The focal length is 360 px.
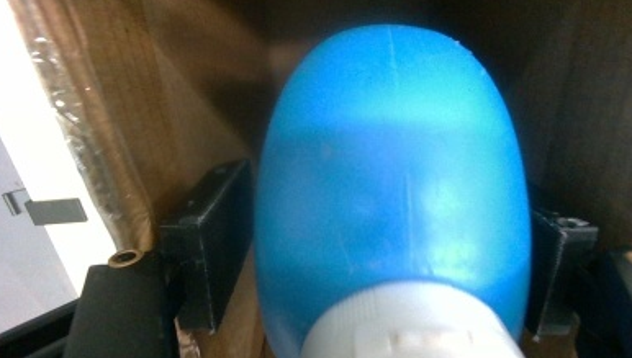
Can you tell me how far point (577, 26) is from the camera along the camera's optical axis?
75 millimetres

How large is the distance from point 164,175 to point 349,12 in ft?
0.533

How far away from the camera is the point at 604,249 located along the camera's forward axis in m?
0.063

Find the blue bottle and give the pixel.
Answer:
[390,192]

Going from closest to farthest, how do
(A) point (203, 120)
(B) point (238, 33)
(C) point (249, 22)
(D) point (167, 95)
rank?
(D) point (167, 95) → (A) point (203, 120) → (B) point (238, 33) → (C) point (249, 22)

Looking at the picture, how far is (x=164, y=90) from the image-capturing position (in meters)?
0.082

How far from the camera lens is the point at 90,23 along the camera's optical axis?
59 millimetres

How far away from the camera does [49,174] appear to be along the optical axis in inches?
10.48

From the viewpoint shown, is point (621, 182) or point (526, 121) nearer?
point (621, 182)

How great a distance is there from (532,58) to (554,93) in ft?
0.048

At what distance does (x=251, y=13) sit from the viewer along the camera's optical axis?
16.8 centimetres

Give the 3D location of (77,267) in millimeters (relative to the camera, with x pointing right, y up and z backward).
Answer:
(-201, -75, -304)

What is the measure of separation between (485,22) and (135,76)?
116 mm

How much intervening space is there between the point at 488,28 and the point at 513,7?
0.059 feet

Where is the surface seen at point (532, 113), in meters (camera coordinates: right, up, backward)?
(0.059, 0.018, -0.094)

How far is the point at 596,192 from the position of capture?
0.214 ft

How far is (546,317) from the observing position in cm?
6.7

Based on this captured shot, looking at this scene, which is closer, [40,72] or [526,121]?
[40,72]
